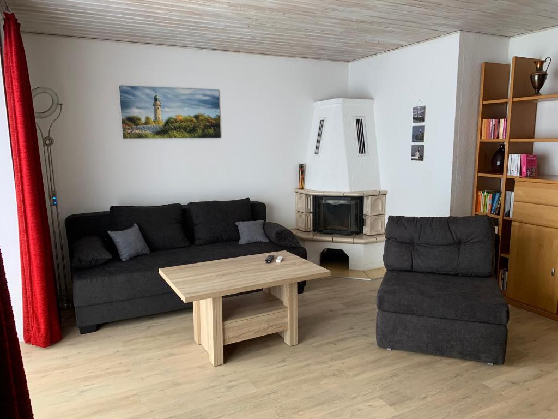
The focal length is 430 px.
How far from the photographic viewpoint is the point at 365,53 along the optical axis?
5008 millimetres

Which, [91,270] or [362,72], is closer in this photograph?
[91,270]

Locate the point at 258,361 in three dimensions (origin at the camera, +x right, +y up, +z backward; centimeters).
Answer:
(-15, -107, -304)

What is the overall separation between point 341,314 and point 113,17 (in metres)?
3.14

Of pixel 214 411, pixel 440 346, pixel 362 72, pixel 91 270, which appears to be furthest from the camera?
pixel 362 72

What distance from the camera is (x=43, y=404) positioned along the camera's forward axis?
8.41ft

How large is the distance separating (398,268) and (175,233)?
2163 mm

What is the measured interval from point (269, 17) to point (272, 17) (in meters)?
0.03

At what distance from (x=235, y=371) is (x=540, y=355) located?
2.16 metres

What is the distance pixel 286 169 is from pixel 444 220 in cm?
226

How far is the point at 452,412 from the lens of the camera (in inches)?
96.4

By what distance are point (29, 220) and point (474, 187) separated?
3.98 metres

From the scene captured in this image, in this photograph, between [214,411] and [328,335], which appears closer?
[214,411]

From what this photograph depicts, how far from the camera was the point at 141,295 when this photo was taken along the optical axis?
3.62 m

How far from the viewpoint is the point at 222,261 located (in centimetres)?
350

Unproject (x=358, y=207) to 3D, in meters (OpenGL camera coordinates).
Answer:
(0.94, 0.03, -5.09)

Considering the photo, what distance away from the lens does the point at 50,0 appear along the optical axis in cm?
306

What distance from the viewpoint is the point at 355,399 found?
259cm

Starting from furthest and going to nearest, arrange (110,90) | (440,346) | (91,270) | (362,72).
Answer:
(362,72) → (110,90) → (91,270) → (440,346)

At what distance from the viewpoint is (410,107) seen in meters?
4.64

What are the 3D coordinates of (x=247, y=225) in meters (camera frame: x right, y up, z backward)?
(-0.33, -0.17, -4.58)

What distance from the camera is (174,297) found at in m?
3.76

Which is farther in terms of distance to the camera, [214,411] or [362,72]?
[362,72]
